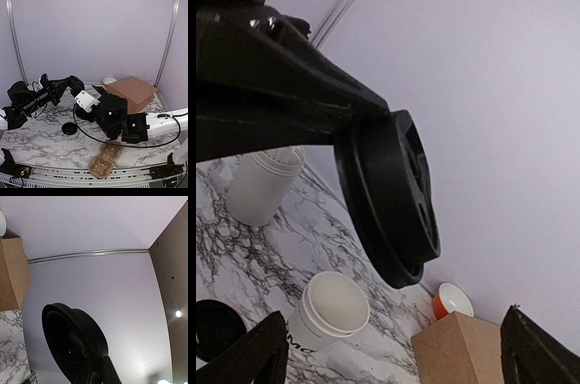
**Question:** Which has the larger distance to the camera, the point at column 462, row 139 or the open cup located at column 329, row 308? Reply in plain English.
**Answer:** I'd go with the point at column 462, row 139.

**Question:** What's the depth to the black lid located at column 390, row 208? Round it. Reply in plain English.
**Answer:** Looks like 4 inches.

**Question:** The point at column 247, row 336 or the point at column 240, row 305, farther from camera? Reply in plain English.
**Answer:** The farther one is the point at column 240, row 305.

**Question:** what is the distance from camera to the point at column 245, row 234 minus the distance to the point at column 318, row 122
Round it. Reply in plain English.
**Answer:** 14 inches, approximately.

**Question:** What is the distance between the camera and the point at column 446, row 257? Round it. Reply in plain English.
**Answer:** Around 26 inches.

